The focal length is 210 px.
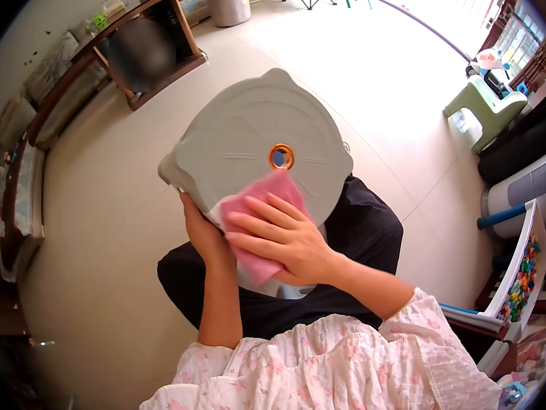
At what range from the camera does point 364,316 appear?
402 millimetres

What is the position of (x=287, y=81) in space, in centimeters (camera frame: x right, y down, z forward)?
(2.1, -18.2, 27.1)

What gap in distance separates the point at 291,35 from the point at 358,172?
1.337m

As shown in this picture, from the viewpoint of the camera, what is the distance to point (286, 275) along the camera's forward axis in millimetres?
253

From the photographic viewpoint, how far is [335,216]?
681mm

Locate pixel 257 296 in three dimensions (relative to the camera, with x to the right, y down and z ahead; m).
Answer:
(-0.035, 0.214, 0.457)

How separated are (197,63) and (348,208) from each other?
4.410 ft

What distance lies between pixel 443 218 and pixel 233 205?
111.1 cm

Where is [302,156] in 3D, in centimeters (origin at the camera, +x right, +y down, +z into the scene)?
(4.3, -7.0, 29.7)

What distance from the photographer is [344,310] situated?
15.58 inches

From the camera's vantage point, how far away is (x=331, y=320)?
12.22 inches

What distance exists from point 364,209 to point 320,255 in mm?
388

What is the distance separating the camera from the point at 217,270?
27.4 cm

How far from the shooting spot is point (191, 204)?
0.920 feet

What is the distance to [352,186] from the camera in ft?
2.228

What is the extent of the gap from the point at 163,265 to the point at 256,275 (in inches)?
11.38

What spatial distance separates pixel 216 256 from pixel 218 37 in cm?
183.1

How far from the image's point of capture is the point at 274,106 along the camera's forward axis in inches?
10.57
